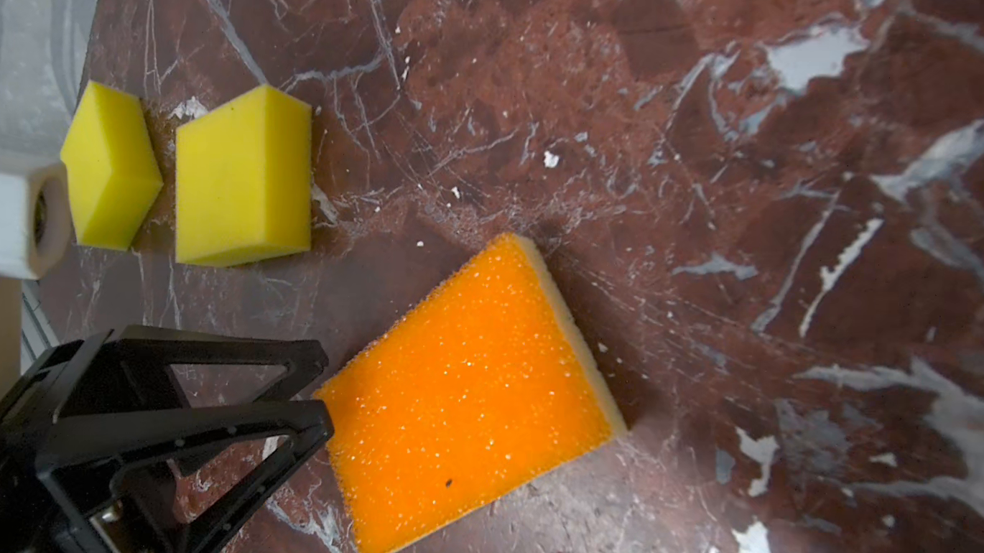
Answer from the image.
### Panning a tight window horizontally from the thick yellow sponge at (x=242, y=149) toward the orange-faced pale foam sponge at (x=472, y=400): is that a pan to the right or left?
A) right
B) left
A

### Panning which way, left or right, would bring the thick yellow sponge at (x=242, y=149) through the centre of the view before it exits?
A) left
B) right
A

